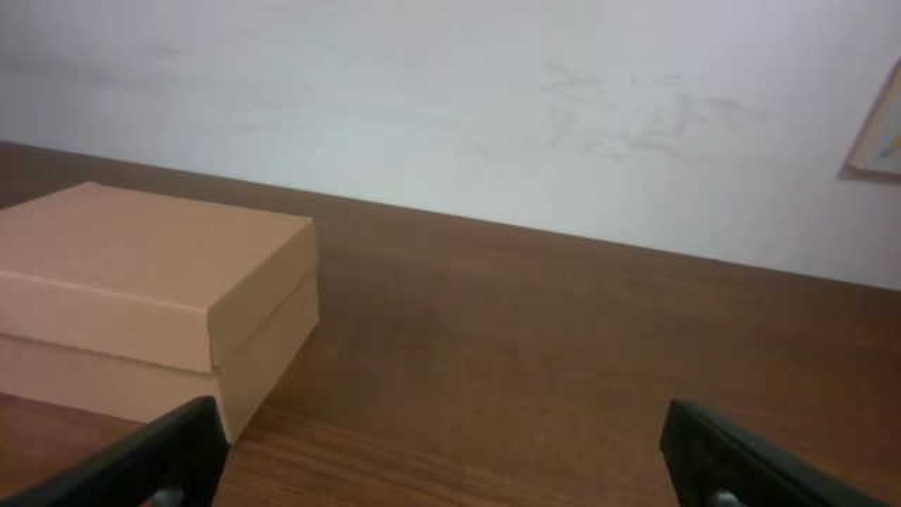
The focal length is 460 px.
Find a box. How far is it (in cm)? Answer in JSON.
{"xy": [161, 309], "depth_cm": 23.8}
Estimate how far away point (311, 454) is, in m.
0.285
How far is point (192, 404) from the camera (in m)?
0.085
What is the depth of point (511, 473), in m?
0.286
